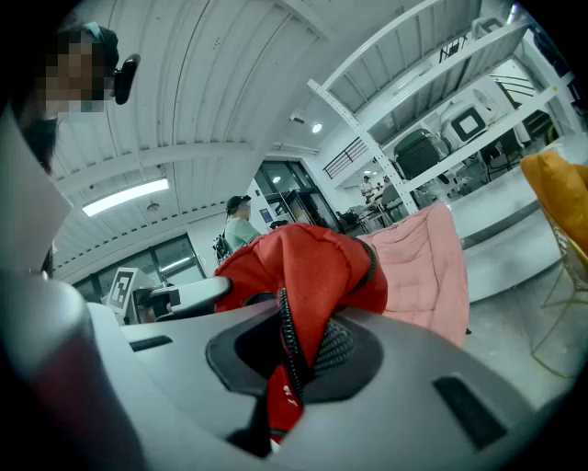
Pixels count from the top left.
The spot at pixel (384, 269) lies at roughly 78.7 cm from the camera.
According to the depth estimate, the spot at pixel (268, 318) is 7.6 cm from the camera.
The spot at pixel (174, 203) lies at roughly 218.8 cm from the camera.
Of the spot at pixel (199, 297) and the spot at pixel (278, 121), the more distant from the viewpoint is the spot at pixel (278, 121).
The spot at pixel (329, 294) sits 8.7 cm from the camera.
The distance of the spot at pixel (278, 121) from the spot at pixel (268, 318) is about 229.4 cm.
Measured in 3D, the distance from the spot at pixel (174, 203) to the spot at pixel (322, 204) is 501.3 cm.
